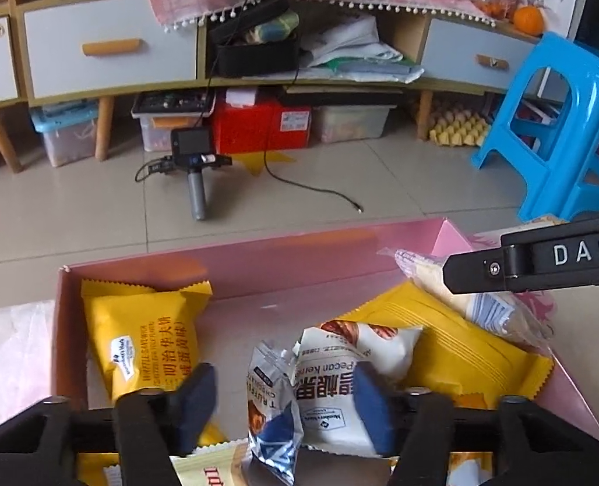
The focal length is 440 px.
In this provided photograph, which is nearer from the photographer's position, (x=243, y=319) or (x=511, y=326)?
(x=511, y=326)

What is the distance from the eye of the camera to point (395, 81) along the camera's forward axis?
0.986 m

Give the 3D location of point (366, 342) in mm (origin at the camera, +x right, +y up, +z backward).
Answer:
(31, -46, -197)

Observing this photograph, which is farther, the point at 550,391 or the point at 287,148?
the point at 287,148

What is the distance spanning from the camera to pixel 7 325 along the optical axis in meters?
0.230

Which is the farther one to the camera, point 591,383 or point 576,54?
point 576,54

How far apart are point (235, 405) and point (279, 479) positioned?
58mm

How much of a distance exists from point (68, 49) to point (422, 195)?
0.857 meters

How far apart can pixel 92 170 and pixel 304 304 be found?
84.1 centimetres

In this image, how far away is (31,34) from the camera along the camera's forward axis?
673mm

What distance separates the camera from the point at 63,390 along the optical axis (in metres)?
0.165

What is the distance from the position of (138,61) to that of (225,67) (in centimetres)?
18.9

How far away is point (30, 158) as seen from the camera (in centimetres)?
92.0

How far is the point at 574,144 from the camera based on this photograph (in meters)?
0.839

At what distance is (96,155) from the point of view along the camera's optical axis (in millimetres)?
952

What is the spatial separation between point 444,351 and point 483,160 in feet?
3.551

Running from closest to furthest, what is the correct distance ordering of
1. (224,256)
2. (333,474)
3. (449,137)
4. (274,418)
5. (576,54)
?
(274,418), (333,474), (224,256), (576,54), (449,137)

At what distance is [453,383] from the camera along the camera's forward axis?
193mm

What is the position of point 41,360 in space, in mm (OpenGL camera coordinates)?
(-153, -68, -218)

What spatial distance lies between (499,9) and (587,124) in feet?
1.806

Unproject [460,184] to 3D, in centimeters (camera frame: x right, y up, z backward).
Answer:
(42.0, 15.6, -108.0)

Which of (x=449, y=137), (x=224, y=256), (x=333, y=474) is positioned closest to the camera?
(x=333, y=474)

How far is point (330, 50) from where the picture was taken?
954mm
